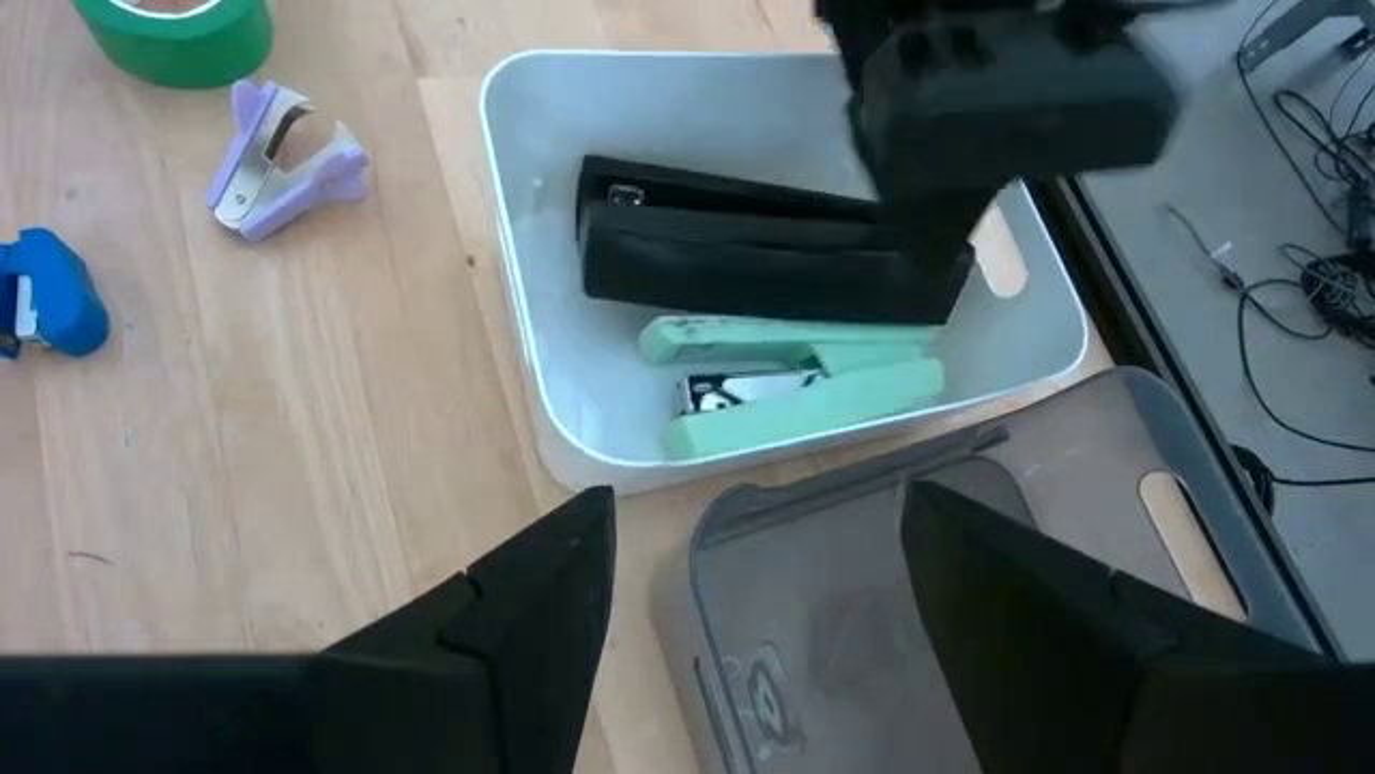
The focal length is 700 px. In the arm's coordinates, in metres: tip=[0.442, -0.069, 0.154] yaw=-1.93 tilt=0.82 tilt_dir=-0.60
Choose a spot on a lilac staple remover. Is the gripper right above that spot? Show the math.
Lilac staple remover: at (263, 164)
Spot straight below the gripper: (612, 617)
Error right in the picture ≈ -0.139 m
Error up in the picture ≈ 0.148 m
Picture right, in the arm's axes = (cos(yaw), sin(yaw)) = (cos(-1.93), sin(-1.93)) = (-0.352, -0.936)
Picture up, in the arm's axes = (-sin(yaw), cos(yaw)) = (0.936, -0.352)
Move = error right × picture right + error up × picture up = -0.139 × (-0.352, -0.936) + 0.148 × (0.936, -0.352) = (0.187, 0.078) m
New position = tip + move = (0.442, -0.069) + (0.187, 0.078) = (0.629, 0.009) m
Length of the move = √(0.187² + 0.078²) = 0.203 m
Lined up (within 0.02 m)? 0.203 ≥ 0.02, so no
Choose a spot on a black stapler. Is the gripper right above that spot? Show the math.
Black stapler: at (750, 244)
Spot straight below the gripper: (612, 617)
Error right in the picture ≈ 0.036 m
Error up in the picture ≈ 0.126 m
Picture right, in the arm's axes = (cos(yaw), sin(yaw)) = (cos(-1.93), sin(-1.93)) = (-0.352, -0.936)
Picture up, in the arm's axes = (-sin(yaw), cos(yaw)) = (0.936, -0.352)
Move = error right × picture right + error up × picture up = 0.036 × (-0.352, -0.936) + 0.126 × (0.936, -0.352) = (0.105, -0.078) m
New position = tip + move = (0.442, -0.069) + (0.105, -0.078) = (0.547, -0.147) m
Length of the move = √(0.105² + (-0.078)²) = 0.131 m
Lined up (within 0.02 m)? 0.131 ≥ 0.02, so no
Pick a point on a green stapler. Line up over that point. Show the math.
Green stapler: at (795, 377)
Spot straight below the gripper: (612, 617)
Error right in the picture ≈ 0.058 m
Error up in the picture ≈ 0.084 m
Picture right, in the arm's axes = (cos(yaw), sin(yaw)) = (cos(-1.93), sin(-1.93)) = (-0.352, -0.936)
Picture up, in the arm's axes = (-sin(yaw), cos(yaw)) = (0.936, -0.352)
Move = error right × picture right + error up × picture up = 0.058 × (-0.352, -0.936) + 0.084 × (0.936, -0.352) = (0.058, -0.084) m
New position = tip + move = (0.442, -0.069) + (0.058, -0.084) = (0.500, -0.153) m
Length of the move = √(0.058² + (-0.084)²) = 0.102 m
Lined up to begin with (within 0.02 m)? 0.102 ≥ 0.02, so no
